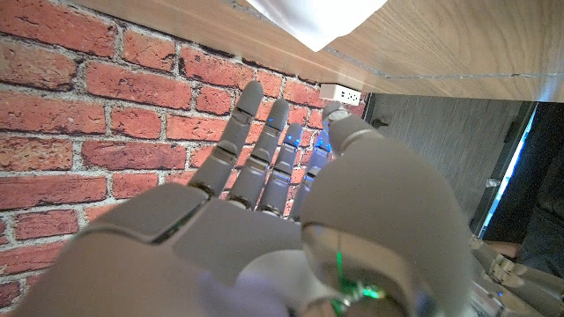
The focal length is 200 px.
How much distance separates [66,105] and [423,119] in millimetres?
1985

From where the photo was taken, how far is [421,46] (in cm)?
24.9

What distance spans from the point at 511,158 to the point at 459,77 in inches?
53.73

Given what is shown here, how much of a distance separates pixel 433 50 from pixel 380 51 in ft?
0.22

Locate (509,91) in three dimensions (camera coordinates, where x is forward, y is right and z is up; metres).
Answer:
(0.370, 0.424, 0.130)

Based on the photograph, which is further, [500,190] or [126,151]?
[500,190]

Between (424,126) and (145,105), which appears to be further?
(424,126)

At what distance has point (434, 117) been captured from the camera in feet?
5.03

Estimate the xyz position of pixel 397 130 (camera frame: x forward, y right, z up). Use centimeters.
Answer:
(175.8, 100.9, 28.7)

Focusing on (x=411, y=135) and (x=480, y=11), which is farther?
(x=411, y=135)

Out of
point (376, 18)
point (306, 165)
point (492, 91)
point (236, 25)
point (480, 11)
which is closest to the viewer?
point (480, 11)

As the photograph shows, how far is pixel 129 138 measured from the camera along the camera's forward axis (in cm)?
42.3

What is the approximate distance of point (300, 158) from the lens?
0.74 meters

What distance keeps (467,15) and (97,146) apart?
1.935ft

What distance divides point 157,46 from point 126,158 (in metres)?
0.23

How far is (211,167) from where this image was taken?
0.334 ft

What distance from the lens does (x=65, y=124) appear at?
14.20 inches

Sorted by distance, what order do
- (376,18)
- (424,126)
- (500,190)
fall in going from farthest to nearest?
(424,126) → (500,190) → (376,18)

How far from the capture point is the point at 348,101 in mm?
677

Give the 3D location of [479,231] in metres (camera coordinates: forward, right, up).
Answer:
(1.298, 1.289, -0.403)

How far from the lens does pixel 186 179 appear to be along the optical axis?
517 millimetres

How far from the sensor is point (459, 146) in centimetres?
140.4

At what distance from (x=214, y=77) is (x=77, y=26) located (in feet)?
0.77
